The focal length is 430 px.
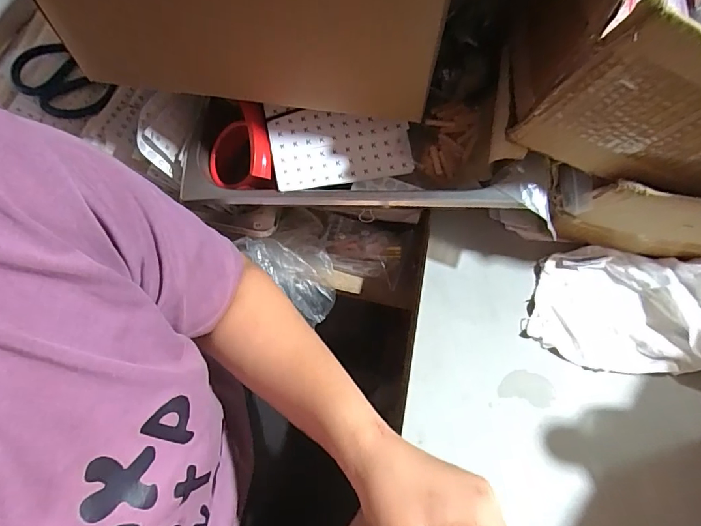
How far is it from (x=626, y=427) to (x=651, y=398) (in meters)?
0.034

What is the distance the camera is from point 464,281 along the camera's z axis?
41.7cm

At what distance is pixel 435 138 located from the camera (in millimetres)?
403

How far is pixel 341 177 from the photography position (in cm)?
38.5

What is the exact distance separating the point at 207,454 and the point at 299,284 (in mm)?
221

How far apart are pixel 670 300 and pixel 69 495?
0.465 meters

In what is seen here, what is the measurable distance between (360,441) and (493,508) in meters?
0.084

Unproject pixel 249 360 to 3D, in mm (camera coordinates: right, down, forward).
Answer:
(-82, 78, 340)

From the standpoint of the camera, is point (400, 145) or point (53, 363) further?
point (400, 145)

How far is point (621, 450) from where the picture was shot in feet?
1.166

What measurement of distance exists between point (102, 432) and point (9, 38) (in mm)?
579

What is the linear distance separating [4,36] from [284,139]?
457mm

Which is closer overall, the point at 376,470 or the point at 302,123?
the point at 376,470

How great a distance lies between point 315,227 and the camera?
1.623ft

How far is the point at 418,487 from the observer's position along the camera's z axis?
266 mm

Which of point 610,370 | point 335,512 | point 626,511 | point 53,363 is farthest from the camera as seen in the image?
point 335,512

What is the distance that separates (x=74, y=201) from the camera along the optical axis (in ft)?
0.640

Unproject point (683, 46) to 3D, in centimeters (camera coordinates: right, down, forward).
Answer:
(17.0, -11.1, 22.7)

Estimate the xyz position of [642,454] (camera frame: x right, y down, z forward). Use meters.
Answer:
(0.227, 0.149, 0.355)

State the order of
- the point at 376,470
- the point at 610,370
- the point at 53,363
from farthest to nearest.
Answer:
the point at 610,370
the point at 376,470
the point at 53,363

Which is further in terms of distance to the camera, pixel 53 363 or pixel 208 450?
pixel 208 450

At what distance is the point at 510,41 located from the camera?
37.7 centimetres

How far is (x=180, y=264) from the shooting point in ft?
0.927
